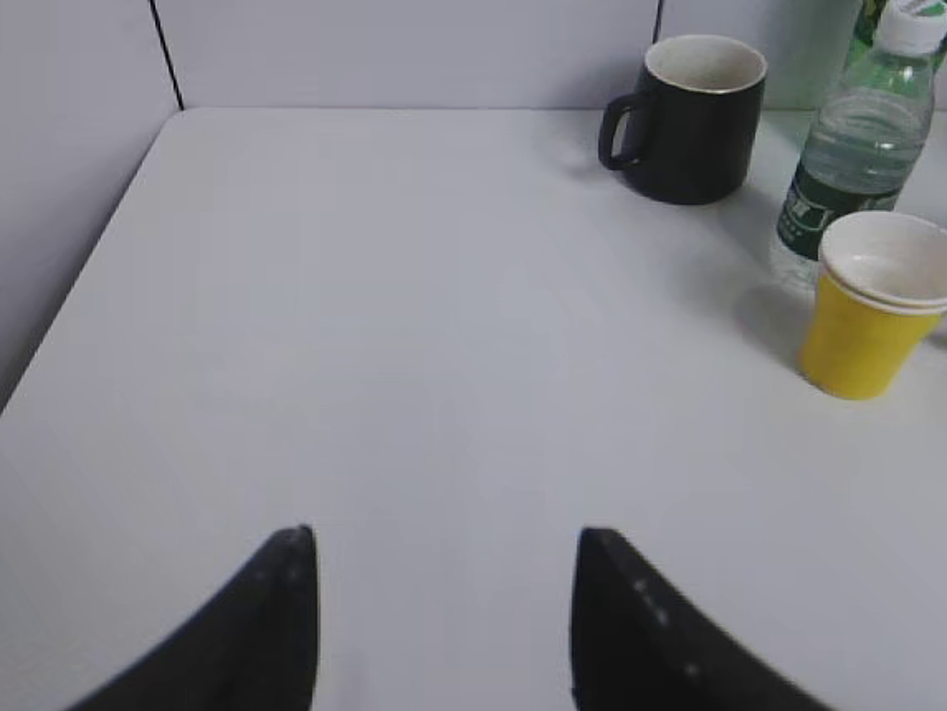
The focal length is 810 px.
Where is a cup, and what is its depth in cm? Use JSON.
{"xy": [694, 106], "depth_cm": 53.2}
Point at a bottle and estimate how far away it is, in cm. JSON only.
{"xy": [871, 128], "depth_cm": 44.5}
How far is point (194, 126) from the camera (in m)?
0.68
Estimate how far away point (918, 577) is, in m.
0.38
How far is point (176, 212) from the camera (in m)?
0.59
